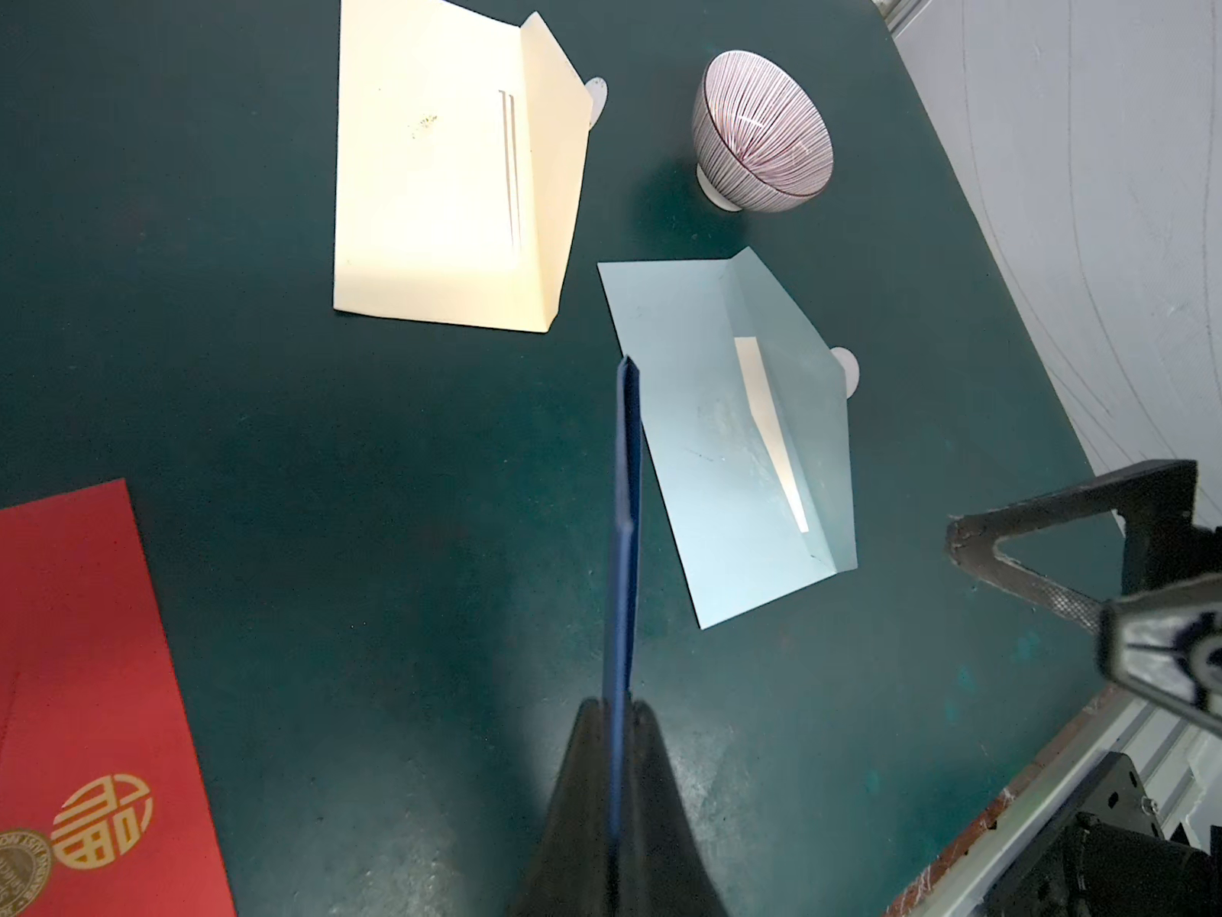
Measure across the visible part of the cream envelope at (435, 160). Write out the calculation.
Physical size ≈ 15.0 cm
Edges: (338, 151), (581, 175)
Size in the image = √((581 − 338)² + (175 − 151)²) = 244 px
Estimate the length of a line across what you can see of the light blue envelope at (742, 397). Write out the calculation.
Physical size ≈ 24.2 cm
Edges: (704, 261), (797, 589)
Size in the image = √((797 − 704)² + (589 − 261)²) = 341 px
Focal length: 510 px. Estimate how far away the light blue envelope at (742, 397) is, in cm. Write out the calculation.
Depth = focal length × physical size / size in the image = 510 × 24.2 / 341 = 36.2 cm
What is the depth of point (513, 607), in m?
0.290
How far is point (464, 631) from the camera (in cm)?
27.8
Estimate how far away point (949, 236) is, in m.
0.566
